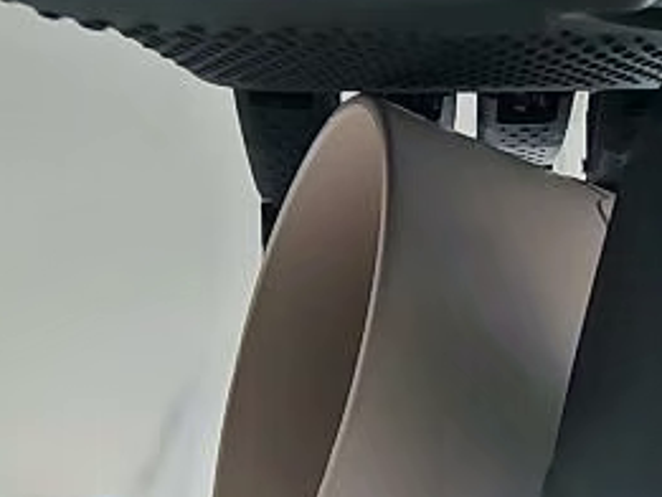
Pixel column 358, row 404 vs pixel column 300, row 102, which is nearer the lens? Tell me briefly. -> Pixel column 358, row 404 is closer to the camera.
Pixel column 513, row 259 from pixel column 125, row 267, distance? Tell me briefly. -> That's roughly 66.0 centimeters.
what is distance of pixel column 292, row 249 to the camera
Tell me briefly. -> I'd say 14.0 centimeters.
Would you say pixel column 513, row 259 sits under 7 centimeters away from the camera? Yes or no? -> No.
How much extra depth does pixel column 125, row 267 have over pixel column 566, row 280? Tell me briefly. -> My estimate is 62.9 centimeters.
